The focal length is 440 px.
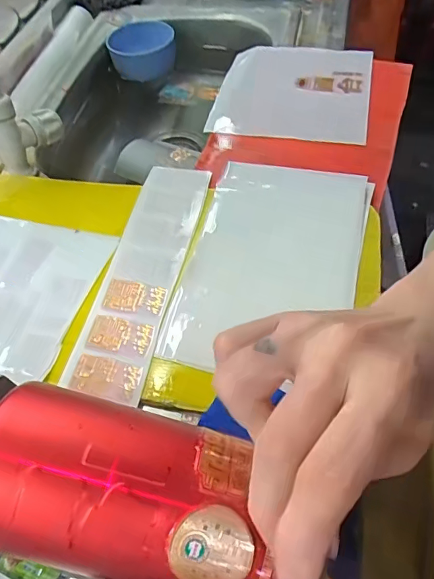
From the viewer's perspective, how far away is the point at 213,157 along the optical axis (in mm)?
515

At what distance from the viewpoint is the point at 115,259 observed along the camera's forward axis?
1.443 ft

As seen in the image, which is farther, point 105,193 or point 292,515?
point 105,193

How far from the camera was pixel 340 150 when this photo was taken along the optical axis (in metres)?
0.498

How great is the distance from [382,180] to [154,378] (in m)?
0.320

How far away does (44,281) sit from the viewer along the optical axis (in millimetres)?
438

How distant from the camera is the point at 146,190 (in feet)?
1.606

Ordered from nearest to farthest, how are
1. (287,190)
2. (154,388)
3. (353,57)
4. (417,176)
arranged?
(154,388)
(287,190)
(353,57)
(417,176)

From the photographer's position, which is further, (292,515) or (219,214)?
(219,214)

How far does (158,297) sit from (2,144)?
10.62 inches

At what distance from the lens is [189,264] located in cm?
42.2

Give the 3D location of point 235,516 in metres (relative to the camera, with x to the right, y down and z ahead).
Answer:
(0.008, 0.106, 0.203)

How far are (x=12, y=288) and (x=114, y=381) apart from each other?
15.8cm

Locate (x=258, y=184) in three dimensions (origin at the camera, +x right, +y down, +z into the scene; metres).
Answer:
(0.046, -0.114, 0.476)

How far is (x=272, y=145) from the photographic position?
0.517 meters

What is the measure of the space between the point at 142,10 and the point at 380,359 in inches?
31.98

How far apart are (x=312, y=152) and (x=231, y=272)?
7.32 inches

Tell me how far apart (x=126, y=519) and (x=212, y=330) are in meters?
0.208

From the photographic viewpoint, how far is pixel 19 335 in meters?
0.407

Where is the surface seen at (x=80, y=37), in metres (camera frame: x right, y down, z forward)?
(-0.225, -0.413, 0.715)

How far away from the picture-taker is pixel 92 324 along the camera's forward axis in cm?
40.4

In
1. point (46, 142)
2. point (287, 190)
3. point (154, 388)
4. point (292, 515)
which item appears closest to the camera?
point (292, 515)

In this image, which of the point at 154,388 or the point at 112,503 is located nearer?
the point at 112,503
